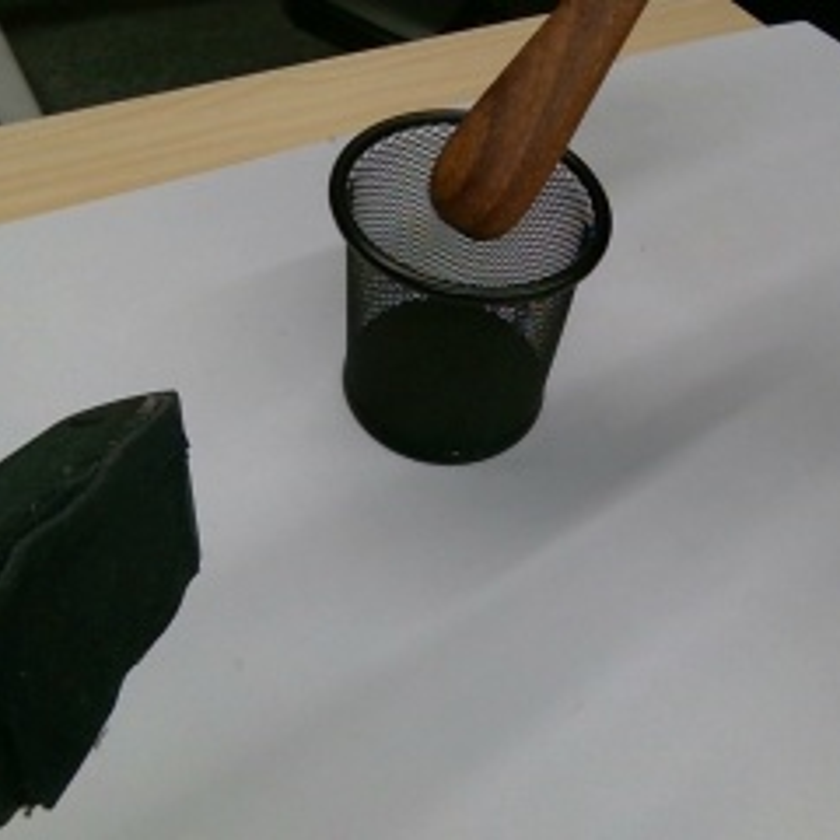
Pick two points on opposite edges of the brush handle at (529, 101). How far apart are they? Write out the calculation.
Real span ≈ 2.3 cm
Endpoints: (497, 82), (572, 127)
Span in the image = √((572 - 497)² + (127 - 82)²) = 87 px
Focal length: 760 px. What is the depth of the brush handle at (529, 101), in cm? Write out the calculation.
Distance = focal length · real span / span in the image = 760 · 2.3 / 87 = 20.1 cm
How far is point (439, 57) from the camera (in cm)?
49.3
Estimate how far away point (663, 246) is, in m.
0.392
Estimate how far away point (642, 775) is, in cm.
24.4
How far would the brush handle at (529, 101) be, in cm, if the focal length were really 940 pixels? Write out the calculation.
Distance = focal length · real span / span in the image = 940 · 2.3 / 87 = 24.9 cm
